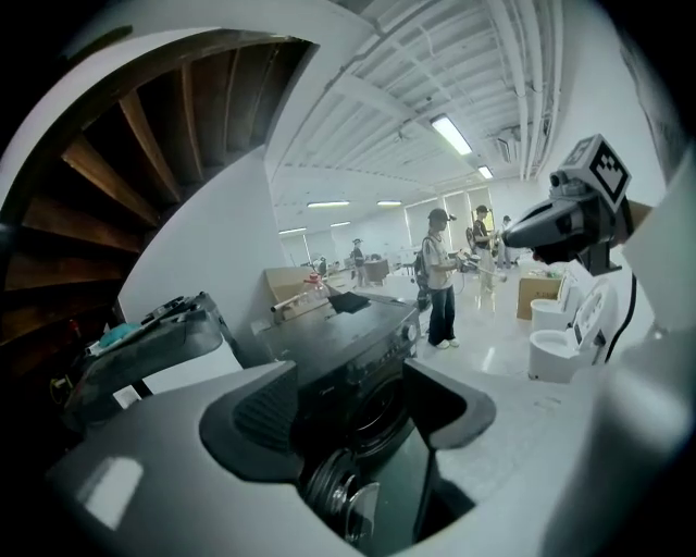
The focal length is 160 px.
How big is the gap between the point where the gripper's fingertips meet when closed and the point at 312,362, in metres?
0.423

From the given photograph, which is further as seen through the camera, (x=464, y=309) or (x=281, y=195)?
(x=281, y=195)

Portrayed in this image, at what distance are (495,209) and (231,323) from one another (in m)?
6.417

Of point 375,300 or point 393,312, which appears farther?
point 375,300

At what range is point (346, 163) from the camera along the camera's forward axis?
2421mm

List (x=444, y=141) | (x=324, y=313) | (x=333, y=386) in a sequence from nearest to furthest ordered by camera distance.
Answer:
(x=333, y=386), (x=324, y=313), (x=444, y=141)

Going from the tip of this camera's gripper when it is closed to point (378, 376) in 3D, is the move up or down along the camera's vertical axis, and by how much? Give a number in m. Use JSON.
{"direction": "down", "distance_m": 0.283}

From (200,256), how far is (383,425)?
1.823 metres

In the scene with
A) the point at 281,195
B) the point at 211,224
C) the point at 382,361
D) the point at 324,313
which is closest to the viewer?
the point at 382,361

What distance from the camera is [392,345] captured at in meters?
0.542

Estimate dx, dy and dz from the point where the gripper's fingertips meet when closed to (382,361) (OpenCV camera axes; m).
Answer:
(0.104, 0.224, 0.405)

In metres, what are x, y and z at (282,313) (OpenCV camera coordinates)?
(-0.450, 0.229, 1.045)

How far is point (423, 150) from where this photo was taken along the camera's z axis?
2.175 meters

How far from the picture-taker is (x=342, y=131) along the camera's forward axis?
156.0cm

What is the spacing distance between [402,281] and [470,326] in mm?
1697

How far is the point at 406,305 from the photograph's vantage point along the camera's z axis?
28.18 inches

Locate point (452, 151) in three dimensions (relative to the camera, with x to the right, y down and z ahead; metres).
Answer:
(1.679, -2.080, 1.984)

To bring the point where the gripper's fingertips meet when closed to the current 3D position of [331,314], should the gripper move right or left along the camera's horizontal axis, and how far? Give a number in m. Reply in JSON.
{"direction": "left", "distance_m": 0.097}

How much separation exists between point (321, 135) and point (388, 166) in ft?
5.571

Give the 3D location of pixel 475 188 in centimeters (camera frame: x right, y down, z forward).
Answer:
(390.2, -281.9, 392.3)

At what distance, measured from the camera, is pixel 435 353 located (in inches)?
67.11

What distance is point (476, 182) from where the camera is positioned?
363.0 cm

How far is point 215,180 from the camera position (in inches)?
44.81

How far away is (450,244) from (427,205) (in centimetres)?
156.0

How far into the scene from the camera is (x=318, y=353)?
508 mm

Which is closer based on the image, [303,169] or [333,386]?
[333,386]

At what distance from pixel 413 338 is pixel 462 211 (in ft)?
18.680
